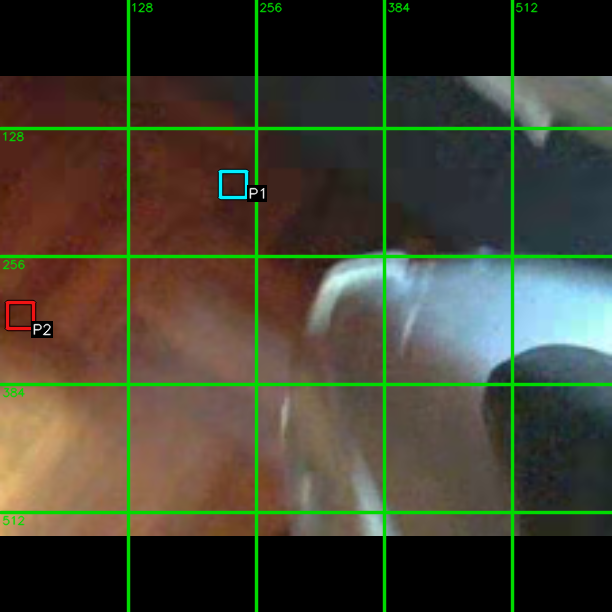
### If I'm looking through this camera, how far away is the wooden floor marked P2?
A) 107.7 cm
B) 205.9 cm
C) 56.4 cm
C

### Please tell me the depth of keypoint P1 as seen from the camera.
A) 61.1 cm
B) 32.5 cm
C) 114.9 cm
A

